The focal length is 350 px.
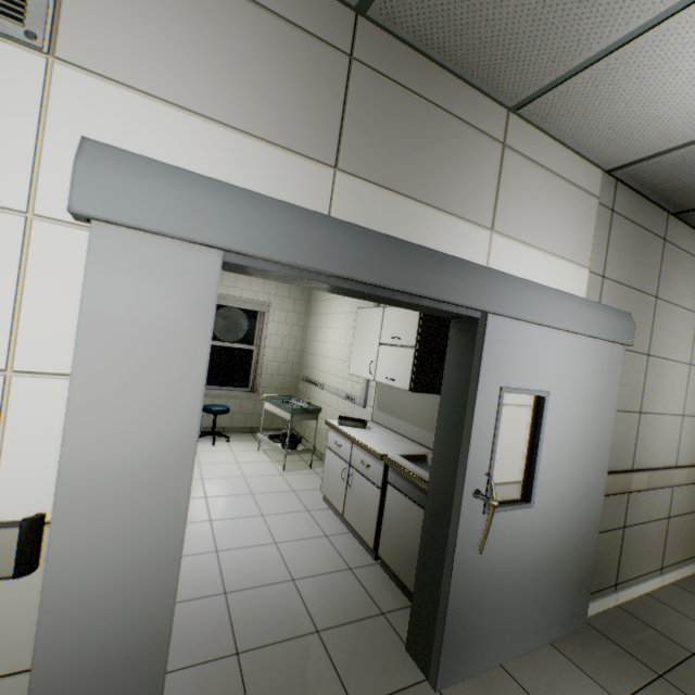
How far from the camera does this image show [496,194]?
6.57 ft

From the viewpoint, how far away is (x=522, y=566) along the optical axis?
7.23ft

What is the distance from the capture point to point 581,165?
234 cm

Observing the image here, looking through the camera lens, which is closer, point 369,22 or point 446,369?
point 369,22

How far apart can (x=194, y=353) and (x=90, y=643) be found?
103cm

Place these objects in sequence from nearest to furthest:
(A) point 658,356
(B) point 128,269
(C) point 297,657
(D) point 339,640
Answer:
1. (B) point 128,269
2. (C) point 297,657
3. (D) point 339,640
4. (A) point 658,356

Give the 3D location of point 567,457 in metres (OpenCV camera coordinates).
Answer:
(1.48, 0.74, 2.34)

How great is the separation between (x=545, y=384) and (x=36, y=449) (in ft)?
8.20

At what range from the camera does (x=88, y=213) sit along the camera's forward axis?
1054 millimetres

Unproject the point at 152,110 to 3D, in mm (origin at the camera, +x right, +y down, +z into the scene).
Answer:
(-686, -836, 1224)

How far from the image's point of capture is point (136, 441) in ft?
3.92

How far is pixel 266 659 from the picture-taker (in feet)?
6.51

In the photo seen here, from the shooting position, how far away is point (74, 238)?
1.15m

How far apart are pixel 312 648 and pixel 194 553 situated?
127cm

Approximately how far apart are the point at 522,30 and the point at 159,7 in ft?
4.78

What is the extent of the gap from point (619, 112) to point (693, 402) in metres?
3.01

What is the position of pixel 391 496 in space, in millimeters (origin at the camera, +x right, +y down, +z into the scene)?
(367, 1245, 2896)

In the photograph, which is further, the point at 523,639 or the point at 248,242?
the point at 523,639

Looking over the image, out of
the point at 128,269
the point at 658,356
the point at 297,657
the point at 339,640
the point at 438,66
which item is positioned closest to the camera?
the point at 128,269

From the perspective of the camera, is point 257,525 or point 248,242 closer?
point 248,242

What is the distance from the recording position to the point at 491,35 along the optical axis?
1.54 metres

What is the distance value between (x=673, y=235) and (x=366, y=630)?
13.0 ft

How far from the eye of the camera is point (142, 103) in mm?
1209
